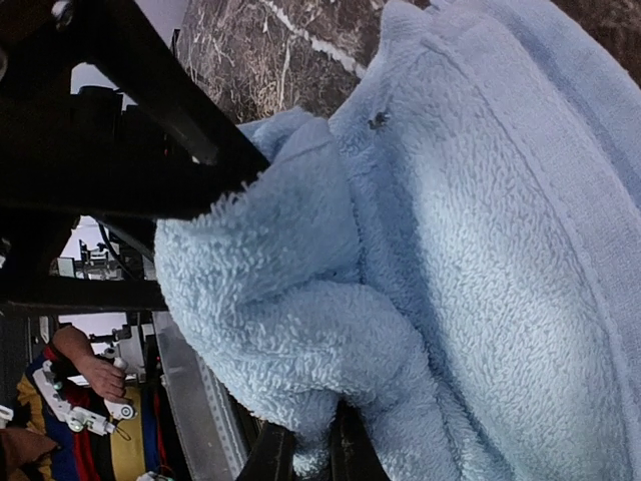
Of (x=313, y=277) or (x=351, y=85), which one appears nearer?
(x=313, y=277)

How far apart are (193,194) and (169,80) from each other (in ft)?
0.08

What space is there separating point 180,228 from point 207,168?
13 millimetres

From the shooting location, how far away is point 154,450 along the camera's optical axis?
0.76 meters

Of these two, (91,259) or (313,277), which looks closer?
(313,277)

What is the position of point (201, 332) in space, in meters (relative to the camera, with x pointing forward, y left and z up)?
(0.070, 0.024, -0.020)

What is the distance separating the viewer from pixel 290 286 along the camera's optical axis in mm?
75

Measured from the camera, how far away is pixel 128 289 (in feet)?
0.33

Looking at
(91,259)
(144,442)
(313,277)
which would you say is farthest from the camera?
(91,259)

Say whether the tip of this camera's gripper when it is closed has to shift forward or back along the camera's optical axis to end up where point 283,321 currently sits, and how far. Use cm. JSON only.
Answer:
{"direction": "back", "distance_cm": 2.1}

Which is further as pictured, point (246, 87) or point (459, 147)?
point (246, 87)

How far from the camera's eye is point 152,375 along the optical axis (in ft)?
2.67

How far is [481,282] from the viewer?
6.6 cm

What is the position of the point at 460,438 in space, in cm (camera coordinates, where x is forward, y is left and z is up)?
(7.1, -3.8, -5.0)

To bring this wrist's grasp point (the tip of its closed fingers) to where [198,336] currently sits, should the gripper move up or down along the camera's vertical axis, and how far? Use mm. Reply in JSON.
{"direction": "up", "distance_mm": 31}

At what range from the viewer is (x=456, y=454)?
0.07 meters

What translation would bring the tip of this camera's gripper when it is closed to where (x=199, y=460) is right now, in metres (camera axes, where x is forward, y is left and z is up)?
(0.343, 0.172, -0.285)

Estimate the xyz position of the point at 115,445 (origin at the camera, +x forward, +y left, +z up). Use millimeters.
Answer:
(701, 522, -544)

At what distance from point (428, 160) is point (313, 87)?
9.2 cm

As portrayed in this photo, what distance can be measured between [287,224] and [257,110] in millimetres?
148

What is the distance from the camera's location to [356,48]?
11.9 cm

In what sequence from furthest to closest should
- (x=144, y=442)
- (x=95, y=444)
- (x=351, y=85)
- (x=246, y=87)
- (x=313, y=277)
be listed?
1. (x=144, y=442)
2. (x=95, y=444)
3. (x=246, y=87)
4. (x=351, y=85)
5. (x=313, y=277)

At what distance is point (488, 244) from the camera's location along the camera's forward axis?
6.3 centimetres

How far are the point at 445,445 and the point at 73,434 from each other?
98.2 cm

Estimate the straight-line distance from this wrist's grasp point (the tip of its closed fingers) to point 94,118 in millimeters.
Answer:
366

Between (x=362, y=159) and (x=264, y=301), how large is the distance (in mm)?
44

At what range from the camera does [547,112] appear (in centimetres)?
5.3
